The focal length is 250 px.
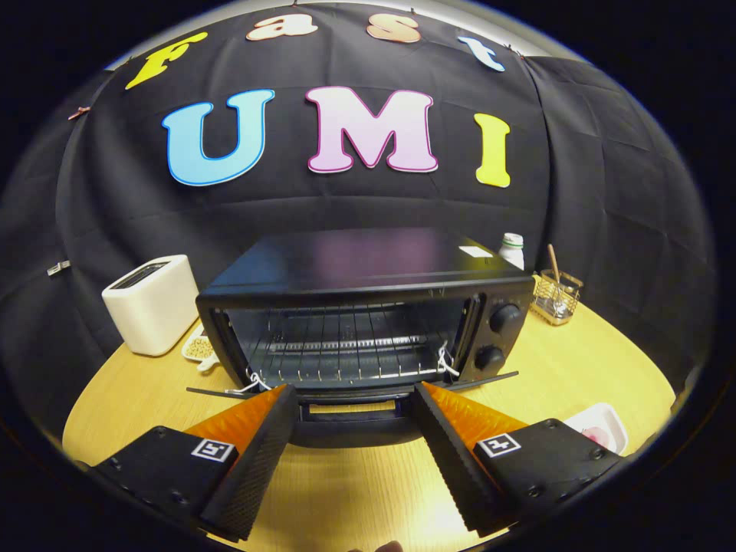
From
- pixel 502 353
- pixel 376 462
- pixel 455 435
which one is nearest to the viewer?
pixel 455 435

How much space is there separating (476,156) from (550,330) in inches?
24.36

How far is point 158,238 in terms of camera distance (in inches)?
21.61

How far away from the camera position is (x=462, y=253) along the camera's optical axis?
0.279 meters

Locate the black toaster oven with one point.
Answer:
(365,314)

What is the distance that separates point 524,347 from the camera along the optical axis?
1.122 feet

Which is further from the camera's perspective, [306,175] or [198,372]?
[306,175]

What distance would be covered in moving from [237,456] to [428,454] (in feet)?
0.728

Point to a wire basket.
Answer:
(556, 297)

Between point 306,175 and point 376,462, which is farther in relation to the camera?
point 306,175

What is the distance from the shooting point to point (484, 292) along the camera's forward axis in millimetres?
215

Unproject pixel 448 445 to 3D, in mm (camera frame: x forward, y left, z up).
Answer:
(75, -34, -78)

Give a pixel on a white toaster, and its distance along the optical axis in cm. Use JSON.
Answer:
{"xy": [152, 303], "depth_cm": 30.7}

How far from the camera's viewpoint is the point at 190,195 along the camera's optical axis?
0.538 metres

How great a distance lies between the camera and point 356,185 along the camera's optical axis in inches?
25.08

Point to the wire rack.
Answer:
(342, 349)

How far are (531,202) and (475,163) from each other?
310 mm

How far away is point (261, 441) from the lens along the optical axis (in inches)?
2.87

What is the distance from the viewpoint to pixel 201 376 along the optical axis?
11.39 inches

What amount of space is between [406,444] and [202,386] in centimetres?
29.2

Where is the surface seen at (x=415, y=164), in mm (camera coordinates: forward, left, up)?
(640, -136, 363)
